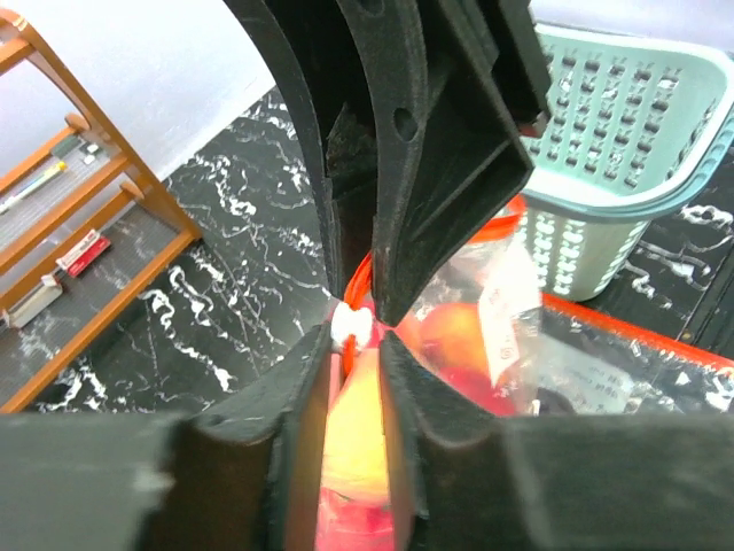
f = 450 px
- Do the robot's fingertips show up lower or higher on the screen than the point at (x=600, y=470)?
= higher
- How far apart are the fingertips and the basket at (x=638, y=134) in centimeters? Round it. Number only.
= 42
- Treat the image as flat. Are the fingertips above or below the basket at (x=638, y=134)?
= below
